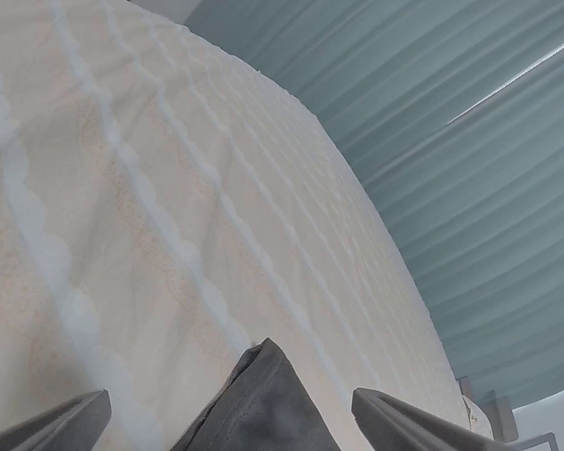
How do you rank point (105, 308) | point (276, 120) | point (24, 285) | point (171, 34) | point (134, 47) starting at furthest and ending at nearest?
1. point (276, 120)
2. point (171, 34)
3. point (134, 47)
4. point (105, 308)
5. point (24, 285)

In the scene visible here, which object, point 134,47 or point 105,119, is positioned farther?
point 134,47

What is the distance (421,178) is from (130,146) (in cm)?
137.3

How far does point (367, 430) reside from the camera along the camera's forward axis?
0.077 m

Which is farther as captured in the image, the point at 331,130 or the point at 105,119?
the point at 331,130

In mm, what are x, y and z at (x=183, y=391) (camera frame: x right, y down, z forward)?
(-44, 77, 102)

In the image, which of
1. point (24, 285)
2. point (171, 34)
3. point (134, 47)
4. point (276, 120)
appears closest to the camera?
point (24, 285)

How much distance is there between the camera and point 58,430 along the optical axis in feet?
0.135

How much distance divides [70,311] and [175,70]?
0.308m

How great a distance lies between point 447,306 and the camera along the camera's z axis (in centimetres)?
129.4

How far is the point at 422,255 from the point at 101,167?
4.780ft

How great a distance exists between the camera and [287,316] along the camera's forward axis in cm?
20.2

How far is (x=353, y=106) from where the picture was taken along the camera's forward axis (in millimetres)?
1337

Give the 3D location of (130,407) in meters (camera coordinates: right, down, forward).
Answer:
(-0.059, 0.073, 0.079)

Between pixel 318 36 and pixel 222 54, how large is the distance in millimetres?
1112

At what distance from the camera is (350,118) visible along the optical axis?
53.21 inches

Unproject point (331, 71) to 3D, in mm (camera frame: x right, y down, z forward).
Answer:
(281, -816, 1347)

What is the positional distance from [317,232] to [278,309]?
175 mm

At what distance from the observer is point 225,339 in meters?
0.141

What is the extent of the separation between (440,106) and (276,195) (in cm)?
128.9

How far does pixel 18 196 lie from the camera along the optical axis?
0.083m

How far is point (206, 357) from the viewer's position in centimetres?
12.3

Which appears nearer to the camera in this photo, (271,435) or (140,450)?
(140,450)
